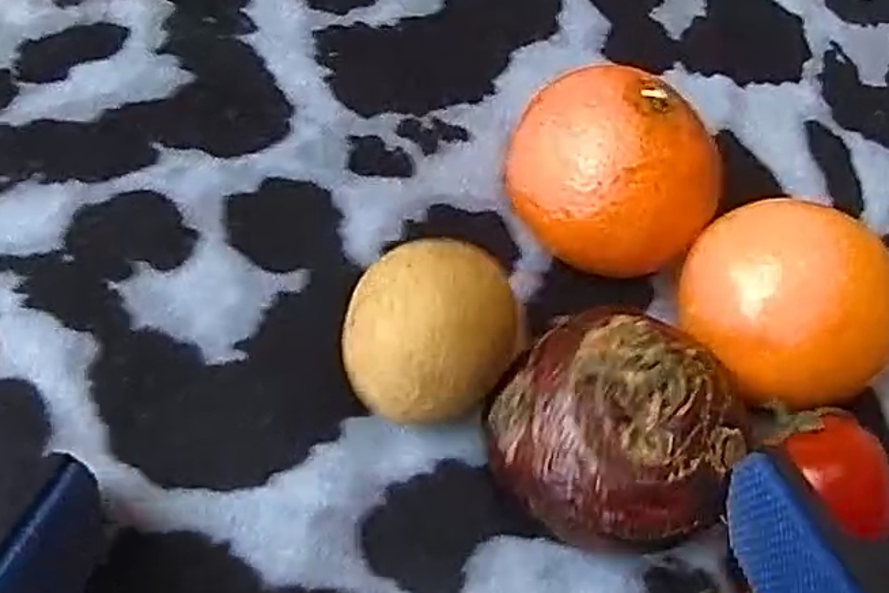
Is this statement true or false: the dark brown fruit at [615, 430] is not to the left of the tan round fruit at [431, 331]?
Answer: true
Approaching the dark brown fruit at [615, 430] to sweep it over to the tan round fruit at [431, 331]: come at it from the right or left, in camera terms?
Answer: right
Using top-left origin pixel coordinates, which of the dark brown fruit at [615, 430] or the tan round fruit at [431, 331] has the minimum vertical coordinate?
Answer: the tan round fruit
